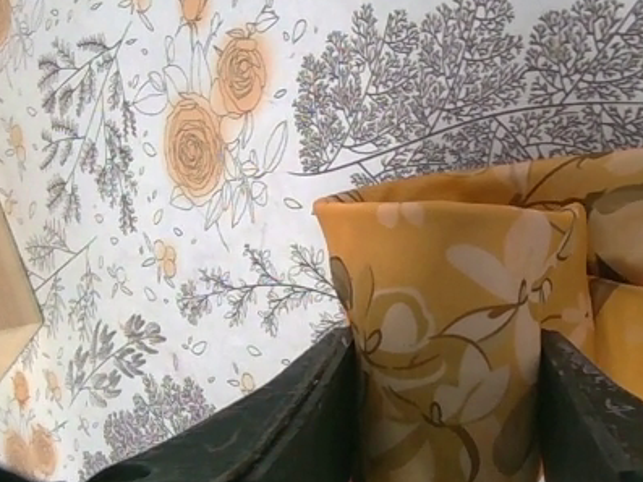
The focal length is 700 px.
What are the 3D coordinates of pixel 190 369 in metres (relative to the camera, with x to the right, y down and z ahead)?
(-0.053, 0.054, 0.307)

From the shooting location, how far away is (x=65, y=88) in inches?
13.89

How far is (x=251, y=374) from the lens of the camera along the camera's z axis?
0.904 ft

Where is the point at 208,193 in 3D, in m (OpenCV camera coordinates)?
(-0.042, -0.018, 0.281)

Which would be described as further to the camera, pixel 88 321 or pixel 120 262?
pixel 88 321

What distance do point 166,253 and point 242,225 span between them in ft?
0.179

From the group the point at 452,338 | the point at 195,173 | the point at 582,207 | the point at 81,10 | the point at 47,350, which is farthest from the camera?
the point at 47,350

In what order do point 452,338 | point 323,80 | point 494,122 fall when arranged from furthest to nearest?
point 323,80, point 494,122, point 452,338

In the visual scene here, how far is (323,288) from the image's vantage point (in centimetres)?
24.0

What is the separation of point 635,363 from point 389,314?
0.223 ft

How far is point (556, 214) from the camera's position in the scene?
12.8 centimetres

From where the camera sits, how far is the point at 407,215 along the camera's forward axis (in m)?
0.118

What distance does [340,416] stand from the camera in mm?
105

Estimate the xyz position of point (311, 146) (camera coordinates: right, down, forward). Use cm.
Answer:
(-0.2, -3.1, 23.6)

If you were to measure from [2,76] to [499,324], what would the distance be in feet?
1.174

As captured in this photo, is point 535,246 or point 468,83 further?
point 468,83

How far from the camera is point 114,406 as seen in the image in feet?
1.184

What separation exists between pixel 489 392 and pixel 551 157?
0.078 meters

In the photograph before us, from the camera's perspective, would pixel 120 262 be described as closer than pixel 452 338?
No

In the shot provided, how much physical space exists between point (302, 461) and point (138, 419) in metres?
0.282

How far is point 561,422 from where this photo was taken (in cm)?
10.2

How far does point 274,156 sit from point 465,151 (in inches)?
3.20

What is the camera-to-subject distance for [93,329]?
366mm
